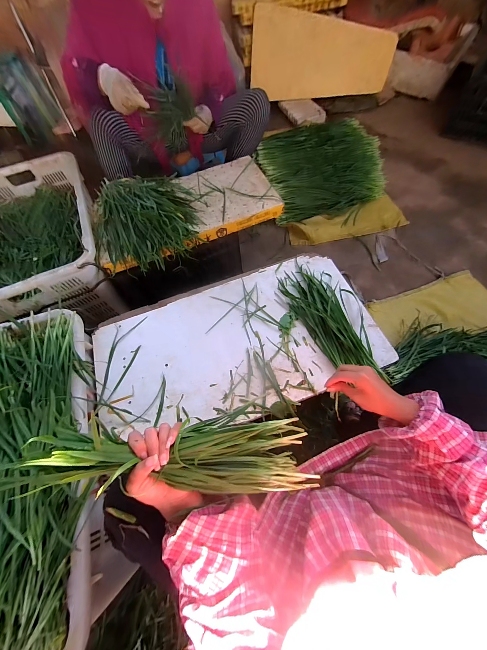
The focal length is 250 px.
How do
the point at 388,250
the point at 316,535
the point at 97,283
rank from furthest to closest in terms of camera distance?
the point at 388,250
the point at 97,283
the point at 316,535

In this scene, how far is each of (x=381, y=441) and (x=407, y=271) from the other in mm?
824

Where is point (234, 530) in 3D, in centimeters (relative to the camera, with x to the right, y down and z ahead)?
(-1.1, 25.2, 30.1)

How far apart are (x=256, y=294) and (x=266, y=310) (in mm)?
57

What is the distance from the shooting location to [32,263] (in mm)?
823

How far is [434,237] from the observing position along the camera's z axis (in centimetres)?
106.1

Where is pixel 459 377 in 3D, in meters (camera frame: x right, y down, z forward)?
(0.363, 0.088, 0.411)

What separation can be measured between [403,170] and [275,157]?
612 millimetres

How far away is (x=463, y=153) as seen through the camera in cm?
125.7

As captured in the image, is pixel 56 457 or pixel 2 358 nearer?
pixel 56 457

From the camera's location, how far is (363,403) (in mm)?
377

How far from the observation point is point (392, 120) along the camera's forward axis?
152.7 cm

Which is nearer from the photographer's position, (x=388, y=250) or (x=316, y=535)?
(x=316, y=535)

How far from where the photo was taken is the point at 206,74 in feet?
3.03

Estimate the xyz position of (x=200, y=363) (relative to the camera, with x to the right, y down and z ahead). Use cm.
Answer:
(-10.8, 9.6, 61.9)

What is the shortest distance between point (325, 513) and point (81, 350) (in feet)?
1.95

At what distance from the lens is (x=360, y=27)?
1.30 metres

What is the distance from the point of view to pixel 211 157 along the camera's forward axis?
130.6 centimetres

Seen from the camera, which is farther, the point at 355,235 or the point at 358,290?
the point at 355,235

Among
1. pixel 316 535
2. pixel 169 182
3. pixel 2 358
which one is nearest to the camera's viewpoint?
pixel 316 535

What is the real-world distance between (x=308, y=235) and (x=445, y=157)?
0.90 m

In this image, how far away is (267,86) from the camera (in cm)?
161.9

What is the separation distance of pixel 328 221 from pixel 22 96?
187.2 centimetres
